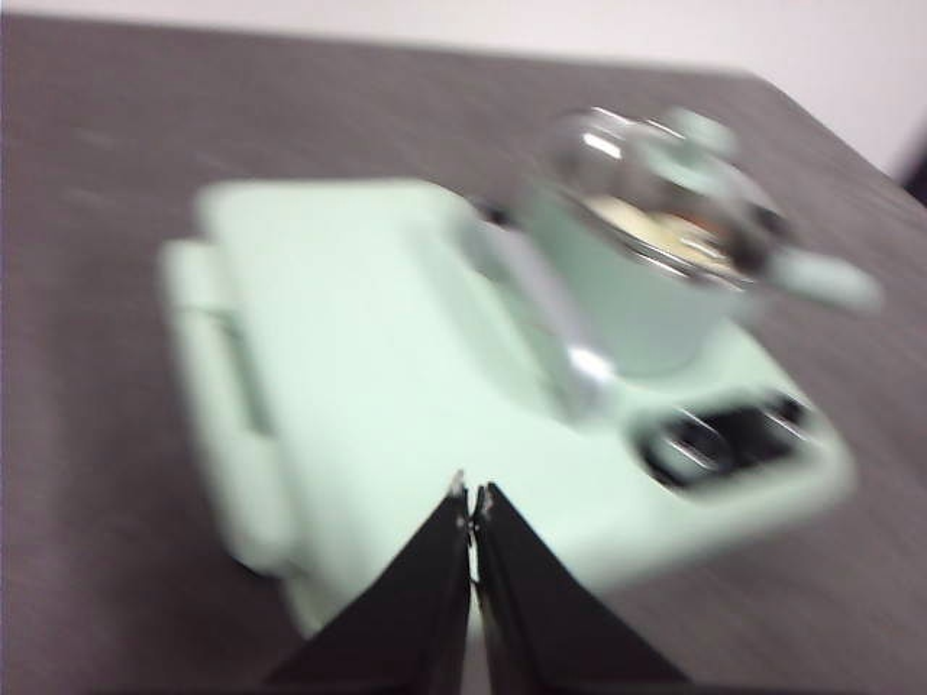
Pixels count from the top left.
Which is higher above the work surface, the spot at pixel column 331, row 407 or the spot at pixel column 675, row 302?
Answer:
the spot at pixel column 675, row 302
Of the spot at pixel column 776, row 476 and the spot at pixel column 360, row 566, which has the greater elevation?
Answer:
the spot at pixel column 360, row 566
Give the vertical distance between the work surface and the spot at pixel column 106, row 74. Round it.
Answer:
0 cm
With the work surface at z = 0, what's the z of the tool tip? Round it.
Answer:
22 cm
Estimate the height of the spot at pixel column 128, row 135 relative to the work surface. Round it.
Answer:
0 cm
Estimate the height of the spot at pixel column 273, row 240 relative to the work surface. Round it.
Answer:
9 cm
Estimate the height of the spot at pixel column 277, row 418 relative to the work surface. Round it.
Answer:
8 cm
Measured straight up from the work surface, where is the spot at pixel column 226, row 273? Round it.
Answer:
8 cm
